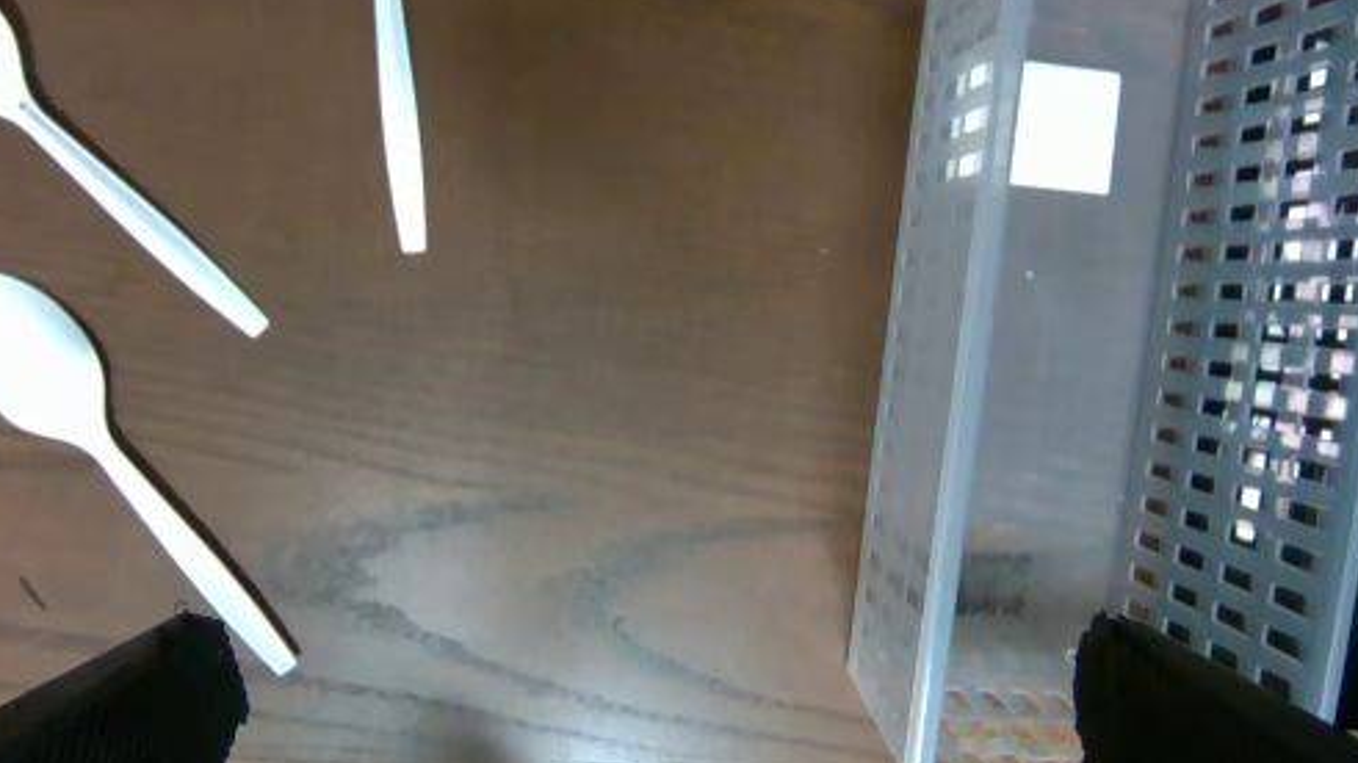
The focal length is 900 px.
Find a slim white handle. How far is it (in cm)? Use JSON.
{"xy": [125, 205], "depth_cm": 29.7}
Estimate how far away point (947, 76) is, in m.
0.292
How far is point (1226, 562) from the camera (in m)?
0.297
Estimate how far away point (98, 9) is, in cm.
29.2
